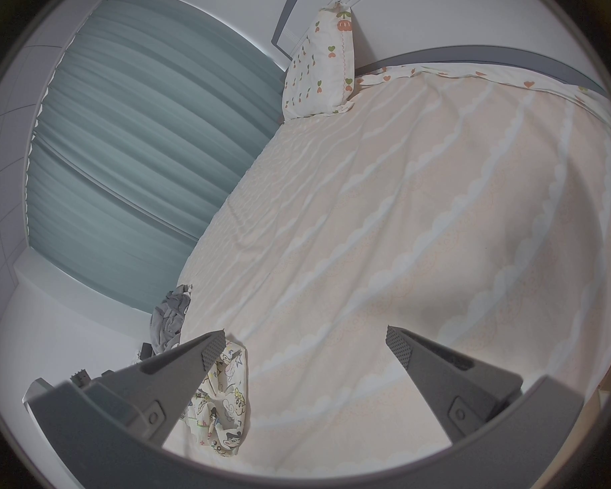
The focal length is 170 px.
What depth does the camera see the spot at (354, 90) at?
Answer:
about 43 cm
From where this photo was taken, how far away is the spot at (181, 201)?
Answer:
about 133 cm
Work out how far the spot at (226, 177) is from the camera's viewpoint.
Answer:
about 137 cm
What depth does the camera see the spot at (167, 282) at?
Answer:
about 171 cm
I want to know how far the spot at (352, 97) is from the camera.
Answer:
about 44 cm
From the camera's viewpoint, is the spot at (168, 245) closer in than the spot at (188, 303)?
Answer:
no
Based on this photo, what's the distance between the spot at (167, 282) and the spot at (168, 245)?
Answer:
about 58 cm
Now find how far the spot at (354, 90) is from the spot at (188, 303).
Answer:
about 111 cm
